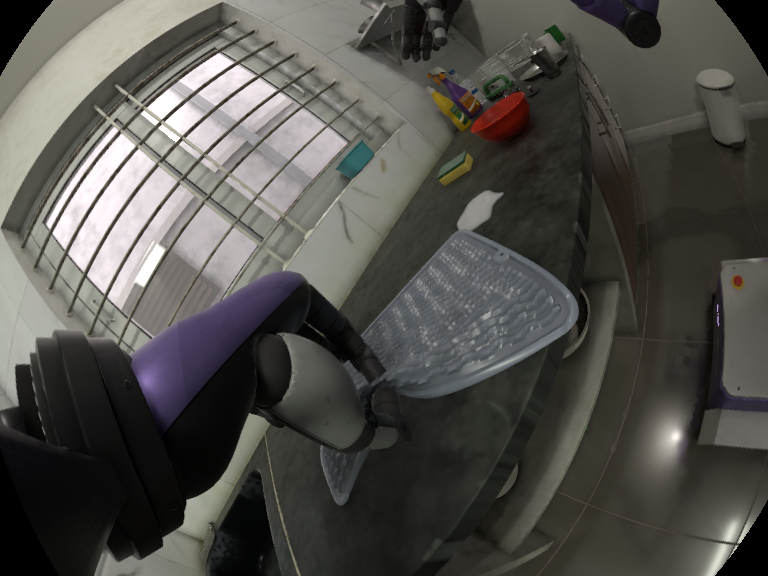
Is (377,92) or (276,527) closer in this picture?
(276,527)

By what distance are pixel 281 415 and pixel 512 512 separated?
0.68 meters

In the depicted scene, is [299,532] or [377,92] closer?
[299,532]

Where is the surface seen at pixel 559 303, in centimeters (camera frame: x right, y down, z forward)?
(16.0, 1.4, 20.5)

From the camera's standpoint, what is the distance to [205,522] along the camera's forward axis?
1.523ft

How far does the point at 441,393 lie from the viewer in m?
0.22

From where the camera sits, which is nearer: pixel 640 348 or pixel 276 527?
pixel 276 527

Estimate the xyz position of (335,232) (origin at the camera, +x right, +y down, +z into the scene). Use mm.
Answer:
(-134, -154, 713)

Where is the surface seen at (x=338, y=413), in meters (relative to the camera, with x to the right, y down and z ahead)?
(-0.025, 0.070, 0.134)

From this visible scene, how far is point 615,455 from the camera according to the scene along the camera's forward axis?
0.49 m

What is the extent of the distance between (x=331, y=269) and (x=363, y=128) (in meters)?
0.61

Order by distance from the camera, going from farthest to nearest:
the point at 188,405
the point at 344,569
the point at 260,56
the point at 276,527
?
1. the point at 260,56
2. the point at 276,527
3. the point at 344,569
4. the point at 188,405

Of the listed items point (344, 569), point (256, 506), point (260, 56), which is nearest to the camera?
point (344, 569)

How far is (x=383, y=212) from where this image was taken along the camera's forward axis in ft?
2.57

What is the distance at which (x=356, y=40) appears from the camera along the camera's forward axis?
2.426 ft

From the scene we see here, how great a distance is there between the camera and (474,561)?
0.979 ft

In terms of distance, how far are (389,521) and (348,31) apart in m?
1.42

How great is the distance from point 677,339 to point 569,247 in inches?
34.76

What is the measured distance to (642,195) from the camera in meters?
0.84

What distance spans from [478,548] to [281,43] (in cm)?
168.2

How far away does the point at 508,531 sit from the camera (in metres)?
0.39

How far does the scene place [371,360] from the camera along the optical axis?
0.27 meters

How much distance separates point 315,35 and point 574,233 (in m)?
1.12
